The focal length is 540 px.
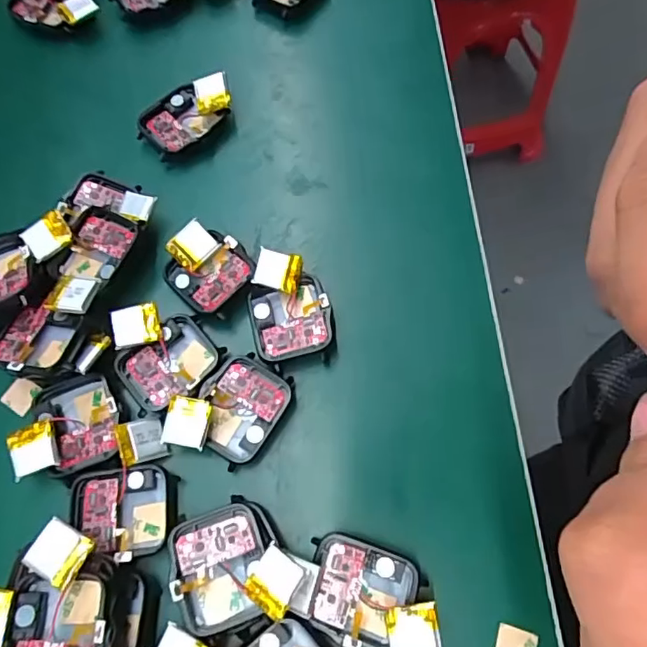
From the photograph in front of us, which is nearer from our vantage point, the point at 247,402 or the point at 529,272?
the point at 247,402

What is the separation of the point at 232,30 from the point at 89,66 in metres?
0.091

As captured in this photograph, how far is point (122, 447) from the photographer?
0.774 feet

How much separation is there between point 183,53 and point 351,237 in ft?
0.558

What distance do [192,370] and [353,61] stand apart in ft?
0.682

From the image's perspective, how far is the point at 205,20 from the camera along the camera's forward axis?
13.45 inches

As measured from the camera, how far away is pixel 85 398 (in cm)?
25.7

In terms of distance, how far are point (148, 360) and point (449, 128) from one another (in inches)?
8.08

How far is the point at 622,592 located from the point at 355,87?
0.963ft

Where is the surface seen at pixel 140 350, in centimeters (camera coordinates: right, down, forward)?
(-8.8, 1.3, 25.7)

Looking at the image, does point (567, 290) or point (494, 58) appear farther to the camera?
point (494, 58)

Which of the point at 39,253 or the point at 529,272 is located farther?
the point at 529,272

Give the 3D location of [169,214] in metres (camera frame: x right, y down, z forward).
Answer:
(-0.083, -0.059, 0.289)

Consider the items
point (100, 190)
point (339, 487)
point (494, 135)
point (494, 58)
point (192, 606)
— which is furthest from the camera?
point (494, 58)

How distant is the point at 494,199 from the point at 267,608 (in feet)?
3.510

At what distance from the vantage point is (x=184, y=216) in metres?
0.289

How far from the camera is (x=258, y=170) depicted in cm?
30.0

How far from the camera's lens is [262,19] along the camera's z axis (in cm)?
33.9

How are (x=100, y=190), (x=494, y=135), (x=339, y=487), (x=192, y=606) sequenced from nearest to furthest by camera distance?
(x=192, y=606), (x=339, y=487), (x=100, y=190), (x=494, y=135)

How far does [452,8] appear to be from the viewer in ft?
2.604

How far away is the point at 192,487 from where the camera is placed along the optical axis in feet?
0.794

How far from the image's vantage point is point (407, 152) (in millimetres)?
302

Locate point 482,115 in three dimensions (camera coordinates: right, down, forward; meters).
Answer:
(0.398, -0.523, 1.348)
